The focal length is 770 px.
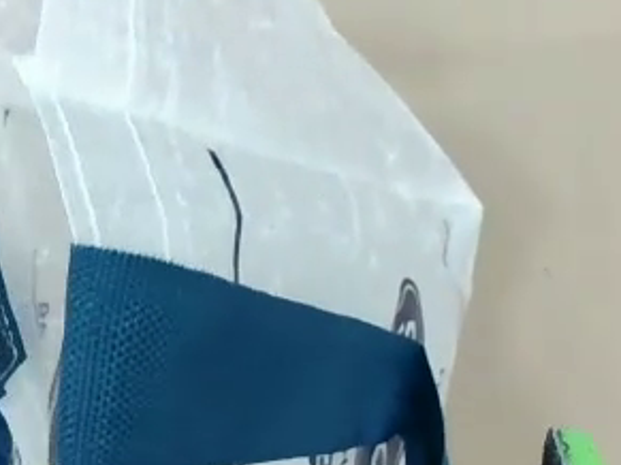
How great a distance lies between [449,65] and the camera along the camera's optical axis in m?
0.387

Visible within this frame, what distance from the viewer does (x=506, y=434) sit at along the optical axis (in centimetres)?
39.6

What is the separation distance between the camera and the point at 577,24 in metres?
0.379

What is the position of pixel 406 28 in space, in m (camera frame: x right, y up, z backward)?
(0.050, 0.105, -0.388)

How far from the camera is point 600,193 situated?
1.258 ft

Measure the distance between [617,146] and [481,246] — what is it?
90 mm

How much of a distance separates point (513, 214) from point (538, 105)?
0.058 meters

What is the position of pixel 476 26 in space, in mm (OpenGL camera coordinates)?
(87, 106, -384)

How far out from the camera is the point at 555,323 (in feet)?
1.279

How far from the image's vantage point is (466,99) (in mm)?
388

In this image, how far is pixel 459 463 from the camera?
40.0 cm

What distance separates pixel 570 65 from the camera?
0.381 metres

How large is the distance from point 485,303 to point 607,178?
9.2cm

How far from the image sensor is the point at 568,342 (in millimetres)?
390

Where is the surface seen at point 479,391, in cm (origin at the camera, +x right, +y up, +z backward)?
(9.0, -8.3, -39.7)
